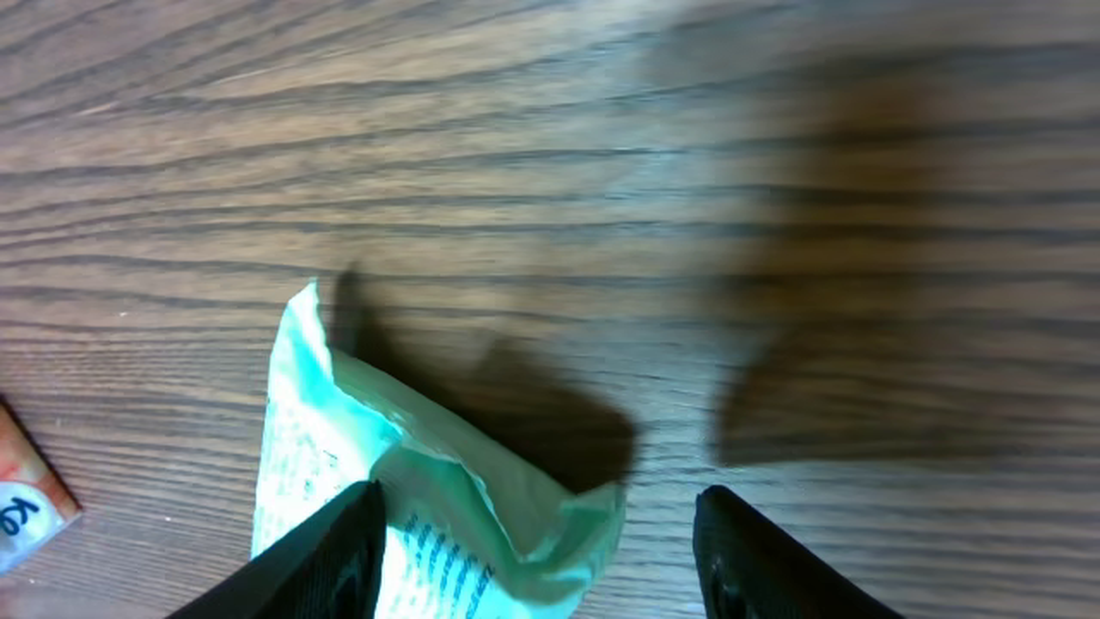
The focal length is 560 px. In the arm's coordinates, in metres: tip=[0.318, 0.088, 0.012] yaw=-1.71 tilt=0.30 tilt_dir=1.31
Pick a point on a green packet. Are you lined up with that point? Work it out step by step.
Green packet: at (502, 542)
Where the gripper would land: (574, 443)
Offset right in the image ≈ -0.008 m
Offset up in the image ≈ -0.009 m
Image right, in the arm's axes = (cos(yaw), sin(yaw)) = (cos(-1.71), sin(-1.71)) = (-0.139, -0.990)
Image up, in the arm's axes = (-sin(yaw), cos(yaw)) = (0.990, -0.139)
Move = offset right × image right + offset up × image up = -0.008 × (-0.139, -0.990) + (-0.009) × (0.990, -0.139) = (-0.008, 0.009) m
Target = tip + move = (0.318, 0.088) + (-0.008, 0.009) = (0.310, 0.097) m
Length of the move = √((-0.008)² + 0.009²) = 0.012 m
Lined up (within 0.02 m)? 0.012 < 0.02, so yes
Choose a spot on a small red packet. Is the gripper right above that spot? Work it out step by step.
Small red packet: at (40, 509)
Where the gripper would land: (574, 443)
Offset right in the image ≈ -0.174 m
Offset up in the image ≈ -0.062 m
Image right, in the arm's axes = (cos(yaw), sin(yaw)) = (cos(-1.71), sin(-1.71)) = (-0.139, -0.990)
Image up, in the arm's axes = (-sin(yaw), cos(yaw)) = (0.990, -0.139)
Move = offset right × image right + offset up × image up = -0.174 × (-0.139, -0.990) + (-0.062) × (0.990, -0.139) = (-0.037, 0.181) m
Target = tip + move = (0.318, 0.088) + (-0.037, 0.181) = (0.281, 0.269) m
Length of the move = √((-0.037)² + 0.181²) = 0.185 m
Lined up (within 0.02 m)? 0.185 ≥ 0.02, so no
